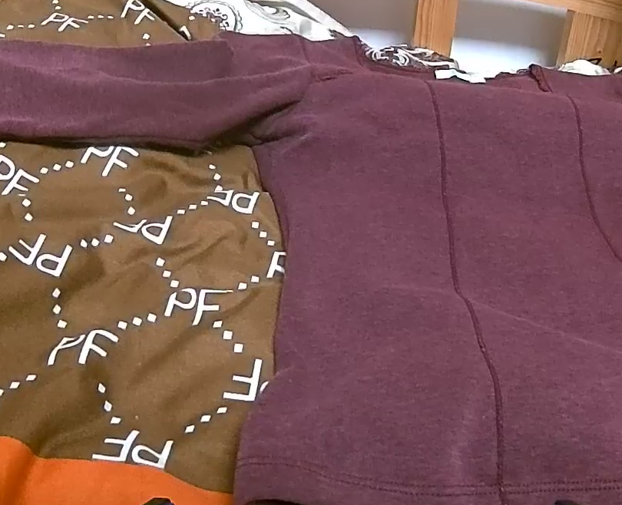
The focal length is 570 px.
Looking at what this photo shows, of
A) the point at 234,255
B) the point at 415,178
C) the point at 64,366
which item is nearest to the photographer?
the point at 64,366

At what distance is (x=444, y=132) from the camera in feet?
1.455

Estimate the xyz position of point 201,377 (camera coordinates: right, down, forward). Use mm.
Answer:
(-55, 61, 274)

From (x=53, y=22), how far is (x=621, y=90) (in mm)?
547

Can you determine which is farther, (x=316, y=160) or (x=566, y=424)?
(x=316, y=160)

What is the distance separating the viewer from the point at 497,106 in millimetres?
454

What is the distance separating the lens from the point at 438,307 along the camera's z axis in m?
0.304

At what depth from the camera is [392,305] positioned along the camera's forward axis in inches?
12.09

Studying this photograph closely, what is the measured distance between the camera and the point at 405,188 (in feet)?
1.347

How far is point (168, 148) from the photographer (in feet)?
1.288

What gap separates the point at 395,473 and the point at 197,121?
28.3 cm

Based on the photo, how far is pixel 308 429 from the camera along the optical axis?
22.0 centimetres

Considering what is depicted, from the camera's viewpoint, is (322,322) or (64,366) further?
(322,322)

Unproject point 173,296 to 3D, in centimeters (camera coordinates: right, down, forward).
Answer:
(-7.9, 2.4, 31.9)

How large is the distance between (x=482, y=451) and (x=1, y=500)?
8.00 inches

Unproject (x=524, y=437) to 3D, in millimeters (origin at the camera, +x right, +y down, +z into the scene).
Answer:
(92, 78, 221)

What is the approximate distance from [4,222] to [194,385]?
14.3 centimetres

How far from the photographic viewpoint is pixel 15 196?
0.993ft

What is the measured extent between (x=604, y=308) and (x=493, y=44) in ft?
1.501

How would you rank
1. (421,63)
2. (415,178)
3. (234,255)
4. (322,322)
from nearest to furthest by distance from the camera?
(322,322) < (234,255) < (415,178) < (421,63)

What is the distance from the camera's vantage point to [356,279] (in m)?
0.328

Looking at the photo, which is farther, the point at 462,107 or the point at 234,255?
the point at 462,107
